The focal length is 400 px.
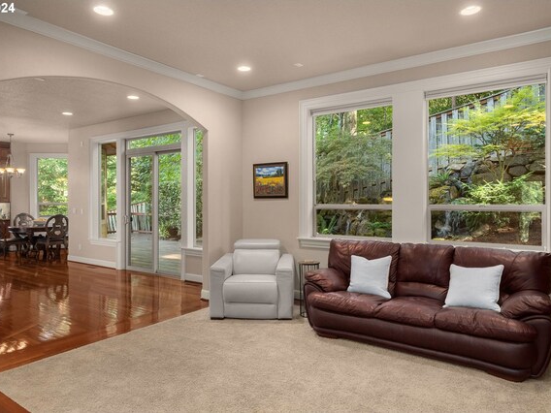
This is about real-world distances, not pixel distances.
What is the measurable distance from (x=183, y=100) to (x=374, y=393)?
3.86 m

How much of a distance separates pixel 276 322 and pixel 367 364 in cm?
133

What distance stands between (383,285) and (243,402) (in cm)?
191

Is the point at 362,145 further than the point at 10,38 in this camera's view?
Yes

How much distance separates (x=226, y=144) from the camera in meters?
5.56

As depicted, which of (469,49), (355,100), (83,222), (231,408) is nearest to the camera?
(231,408)

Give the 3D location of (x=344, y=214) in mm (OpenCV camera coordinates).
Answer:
(896, 106, 5097)

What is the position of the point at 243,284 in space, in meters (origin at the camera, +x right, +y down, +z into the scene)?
(-0.36, 0.86, 4.37)

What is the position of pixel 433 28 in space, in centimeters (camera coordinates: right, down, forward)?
(146, -164, 363)

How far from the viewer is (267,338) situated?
150 inches

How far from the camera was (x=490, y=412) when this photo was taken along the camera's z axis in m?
2.48

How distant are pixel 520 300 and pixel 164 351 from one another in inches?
117

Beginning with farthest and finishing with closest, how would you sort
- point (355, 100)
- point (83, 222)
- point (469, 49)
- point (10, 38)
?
point (83, 222) → point (355, 100) → point (469, 49) → point (10, 38)

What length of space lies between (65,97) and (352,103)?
440cm

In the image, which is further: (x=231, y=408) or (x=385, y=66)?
(x=385, y=66)

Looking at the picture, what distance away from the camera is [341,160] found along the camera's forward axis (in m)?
5.11

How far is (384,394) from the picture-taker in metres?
2.71

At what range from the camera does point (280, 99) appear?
17.8ft

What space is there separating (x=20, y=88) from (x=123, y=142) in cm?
218

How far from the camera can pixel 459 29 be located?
12.0 ft

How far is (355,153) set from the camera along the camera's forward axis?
16.5 ft

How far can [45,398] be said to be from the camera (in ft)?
8.82

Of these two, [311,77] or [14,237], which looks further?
[14,237]
